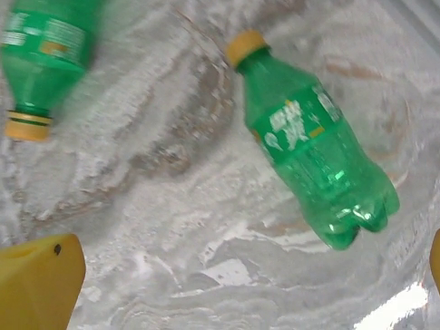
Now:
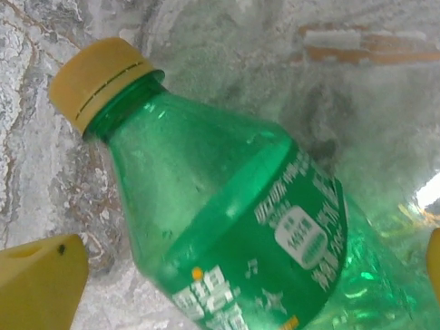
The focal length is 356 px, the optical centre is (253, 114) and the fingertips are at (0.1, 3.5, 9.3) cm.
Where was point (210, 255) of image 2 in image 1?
[294, 96]
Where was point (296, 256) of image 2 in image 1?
[325, 107]
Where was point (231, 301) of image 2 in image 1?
[298, 115]
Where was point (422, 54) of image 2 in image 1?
[374, 76]
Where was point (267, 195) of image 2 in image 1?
[315, 85]
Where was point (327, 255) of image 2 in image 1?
[335, 114]
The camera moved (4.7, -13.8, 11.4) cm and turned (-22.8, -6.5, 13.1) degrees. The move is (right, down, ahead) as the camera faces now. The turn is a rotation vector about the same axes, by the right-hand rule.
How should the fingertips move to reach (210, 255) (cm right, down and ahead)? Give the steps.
Match in image 1: (294, 96)
Lens distortion: small
Corrected for the turn = (294, 96) rotated by (22.8, 6.5, -13.1) degrees = (319, -74)
Shift in y = -74 − 255 = -329 px
Pixels from centre = -74 − 114 = -188 px
Depth = (focal length × move down − pixels from centre × move ahead) ÷ shift = (356 × (-13.8) − (-188) × 11.4) ÷ (-329) = (-4912.8 − (-2143.2)) ÷ (-329) = -2769.6 ÷ (-329) = 8.4 cm
Right of the camera = (x − centre x) × depth ÷ focal length = (210 − 253) × 8.4 ÷ 356 = -1.0 cm
Down from the camera = (y − centre y) × depth ÷ focal length = (255 − 114) × 8.4 ÷ 356 = 3.3 cm
From the fingertips = (right, down, depth) − fingertips = (-1.0, 3.3, 8.4) − (0.1, 3.5, 9.3) = (-1.1, -0.2, -0.9) cm
Between the fingers? yes
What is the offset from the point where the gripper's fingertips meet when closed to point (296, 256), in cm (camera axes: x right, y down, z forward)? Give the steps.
Match in image 1: (325, 107)
Lens distortion: small
Corrected for the turn = (325, 107) rotated by (22.8, 6.5, -13.1) degrees = (357, -70)
Shift in y = -70 − 256 = -326 px
Pixels from centre = -70 − 114 = -184 px
Depth = (focal length × move down − pixels from centre × move ahead) ÷ shift = (356 × (-13.8) − (-184) × 11.4) ÷ (-326) = (-4912.8 − (-2097.6)) ÷ (-326) = -2815.2 ÷ (-326) = 8.6 cm
Right of the camera = (x − centre x) × depth ÷ focal length = (296 − 253) × 8.6 ÷ 356 = 1.0 cm
Down from the camera = (y − centre y) × depth ÷ focal length = (256 − 114) × 8.6 ÷ 356 = 3.4 cm
From the fingertips = (right, down, depth) − fingertips = (1.0, 3.4, 8.6) − (0.1, 3.5, 9.3) = (0.9, -0.1, -0.7) cm
Between the fingers? yes
